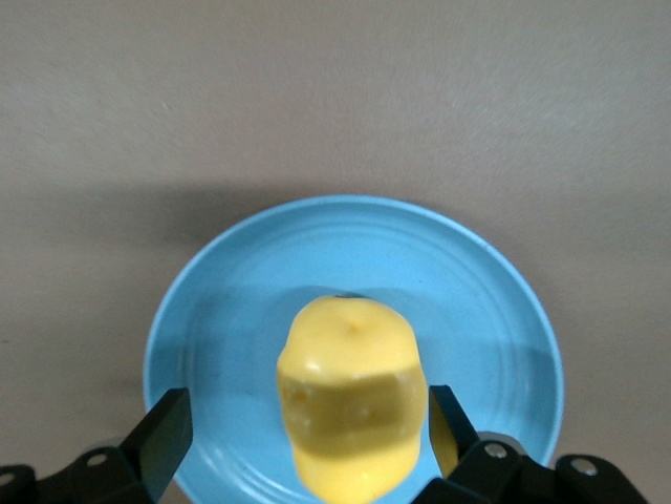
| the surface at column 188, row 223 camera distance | 0.202 meters. |
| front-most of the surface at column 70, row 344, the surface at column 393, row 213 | The surface at column 393, row 213. |
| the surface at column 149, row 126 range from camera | 0.195 meters. |
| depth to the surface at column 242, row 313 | 0.201 meters. |
